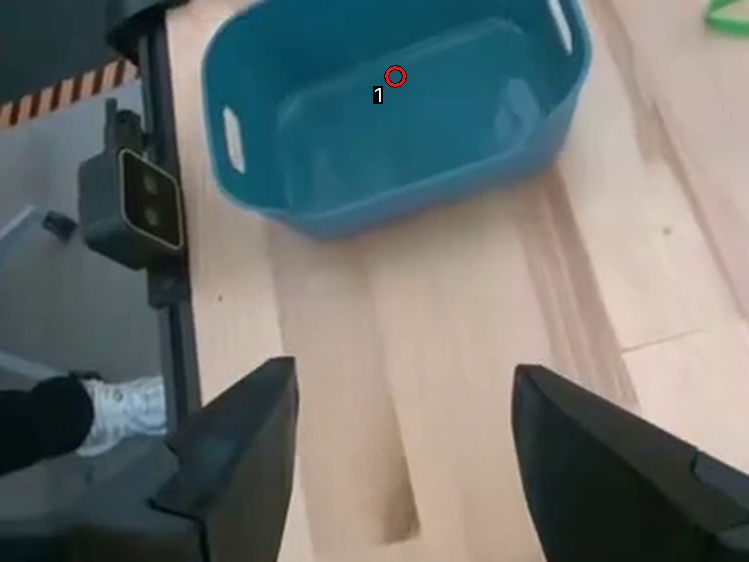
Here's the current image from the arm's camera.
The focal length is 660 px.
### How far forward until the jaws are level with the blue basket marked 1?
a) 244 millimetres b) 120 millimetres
a) 244 millimetres

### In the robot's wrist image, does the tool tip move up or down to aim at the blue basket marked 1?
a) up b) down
a) up

